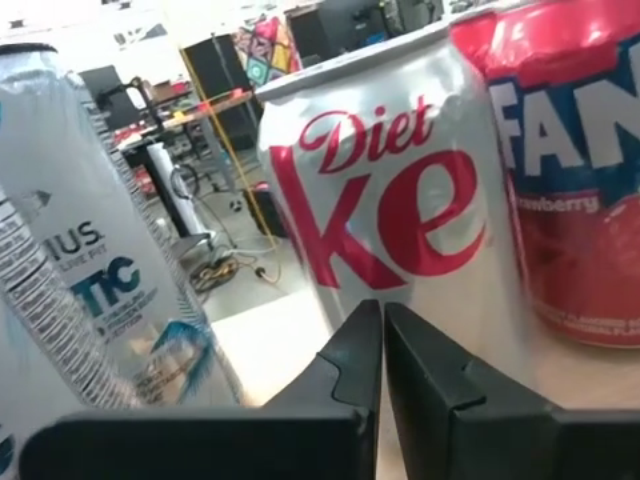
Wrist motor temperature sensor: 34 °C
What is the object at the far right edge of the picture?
A red Fanta can
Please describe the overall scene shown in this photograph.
Several beverage cans stand close to the camera on a light-coloured surface, with dark gripper fingers visible at the bottom edge. Behind them is a cluttered indoor workspace containing tables, cables and assorted equipment.
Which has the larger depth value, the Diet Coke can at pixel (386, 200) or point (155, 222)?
Point (155, 222)
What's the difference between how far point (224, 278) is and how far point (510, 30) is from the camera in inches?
Approx. 112 inches
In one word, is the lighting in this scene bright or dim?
Bright
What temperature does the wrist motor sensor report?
34 °C
